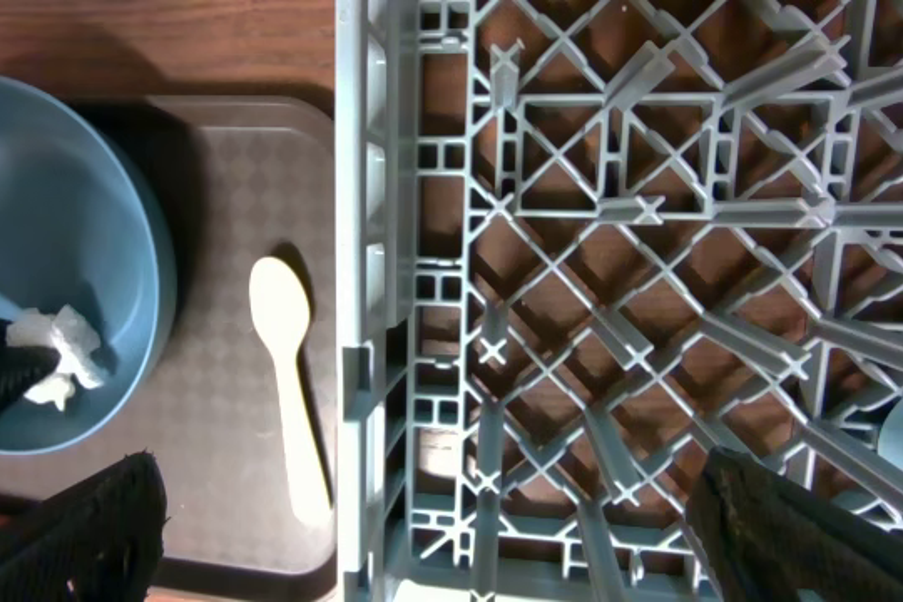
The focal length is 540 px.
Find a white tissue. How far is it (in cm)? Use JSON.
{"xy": [62, 331], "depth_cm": 30.4}
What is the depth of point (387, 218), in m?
0.234
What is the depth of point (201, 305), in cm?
32.1
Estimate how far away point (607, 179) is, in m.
0.263
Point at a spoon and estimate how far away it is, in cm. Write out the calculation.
Position in the image: (278, 293)
Edge pixels: (269, 258), (322, 521)
Span in the image = sqrt((322 - 269)^2 + (521 - 258)^2) = 268 px
Physical span ≈ 15.9 cm
Distance = focal length * physical span / span in the image = 540 * 15.9 / 268 = 32.0 cm
